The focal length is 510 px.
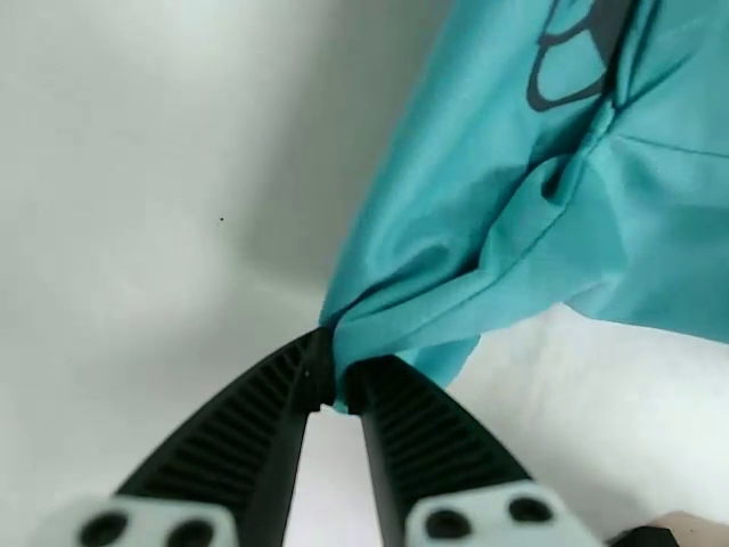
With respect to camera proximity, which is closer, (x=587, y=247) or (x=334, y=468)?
(x=587, y=247)

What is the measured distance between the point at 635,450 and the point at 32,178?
0.237 metres

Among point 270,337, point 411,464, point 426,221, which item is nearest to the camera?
point 411,464

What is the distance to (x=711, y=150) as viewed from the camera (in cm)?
14.7

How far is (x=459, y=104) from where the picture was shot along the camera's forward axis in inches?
5.09

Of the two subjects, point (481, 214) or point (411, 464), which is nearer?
point (411, 464)

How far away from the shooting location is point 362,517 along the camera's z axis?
21.6 cm

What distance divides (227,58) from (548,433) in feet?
0.562

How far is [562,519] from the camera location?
0.240 ft

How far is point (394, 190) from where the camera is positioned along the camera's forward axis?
13.3 centimetres

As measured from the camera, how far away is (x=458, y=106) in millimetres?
130

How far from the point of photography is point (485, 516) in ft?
0.240

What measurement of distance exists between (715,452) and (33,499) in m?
0.282

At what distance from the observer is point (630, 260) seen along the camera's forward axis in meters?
0.162

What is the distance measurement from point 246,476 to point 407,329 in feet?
0.203

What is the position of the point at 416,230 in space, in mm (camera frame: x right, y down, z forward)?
(14, -12, 142)

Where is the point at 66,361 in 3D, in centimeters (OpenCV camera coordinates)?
(-11.5, 3.4, 20.0)

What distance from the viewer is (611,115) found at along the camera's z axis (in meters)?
0.146

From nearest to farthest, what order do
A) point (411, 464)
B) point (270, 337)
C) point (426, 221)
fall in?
point (411, 464), point (426, 221), point (270, 337)

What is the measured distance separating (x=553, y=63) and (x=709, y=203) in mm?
63

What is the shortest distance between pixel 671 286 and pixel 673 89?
0.059 metres

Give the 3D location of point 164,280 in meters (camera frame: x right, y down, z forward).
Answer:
(-0.071, 0.002, 0.185)
